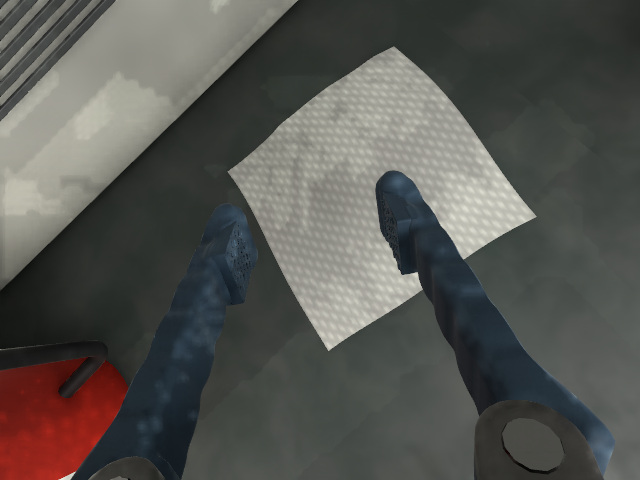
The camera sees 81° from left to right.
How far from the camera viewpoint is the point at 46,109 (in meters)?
0.245

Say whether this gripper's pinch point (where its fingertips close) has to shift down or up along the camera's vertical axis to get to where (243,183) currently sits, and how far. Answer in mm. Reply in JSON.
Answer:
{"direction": "up", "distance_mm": 35}

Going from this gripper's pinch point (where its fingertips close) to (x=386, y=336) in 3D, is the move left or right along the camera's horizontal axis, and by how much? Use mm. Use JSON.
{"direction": "right", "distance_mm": 46}

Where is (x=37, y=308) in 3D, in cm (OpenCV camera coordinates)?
(-24.8, 6.0, 32.9)

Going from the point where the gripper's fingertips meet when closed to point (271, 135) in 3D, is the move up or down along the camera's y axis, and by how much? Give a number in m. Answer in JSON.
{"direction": "up", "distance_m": 0.072}

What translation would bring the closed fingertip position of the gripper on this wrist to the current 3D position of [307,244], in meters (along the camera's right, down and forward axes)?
(-0.006, 0.012, 0.093)

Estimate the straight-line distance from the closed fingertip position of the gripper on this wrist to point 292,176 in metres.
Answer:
0.112

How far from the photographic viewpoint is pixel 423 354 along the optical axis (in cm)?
23.6

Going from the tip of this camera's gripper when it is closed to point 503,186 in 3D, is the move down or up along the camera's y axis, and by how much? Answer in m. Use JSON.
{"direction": "up", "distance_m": 0.025}

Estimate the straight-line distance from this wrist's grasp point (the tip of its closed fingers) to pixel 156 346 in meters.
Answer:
0.091

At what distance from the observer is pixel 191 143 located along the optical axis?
0.312m

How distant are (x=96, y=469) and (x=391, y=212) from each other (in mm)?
115

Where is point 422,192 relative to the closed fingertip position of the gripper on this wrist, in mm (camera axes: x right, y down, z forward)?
(72, -23, 76)

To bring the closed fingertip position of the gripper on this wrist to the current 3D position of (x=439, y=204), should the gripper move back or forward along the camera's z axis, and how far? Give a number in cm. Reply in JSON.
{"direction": "forward", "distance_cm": 7.2}

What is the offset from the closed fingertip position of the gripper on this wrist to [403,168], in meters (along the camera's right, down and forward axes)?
(0.061, -0.040, 0.082)

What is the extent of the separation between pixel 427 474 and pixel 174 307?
0.634ft

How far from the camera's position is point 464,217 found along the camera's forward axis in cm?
24.3

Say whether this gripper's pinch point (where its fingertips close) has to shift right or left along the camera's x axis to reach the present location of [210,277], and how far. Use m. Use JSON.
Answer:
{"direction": "left", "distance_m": 0.037}

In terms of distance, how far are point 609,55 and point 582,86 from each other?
25mm

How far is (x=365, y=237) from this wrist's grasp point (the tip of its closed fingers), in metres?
0.089
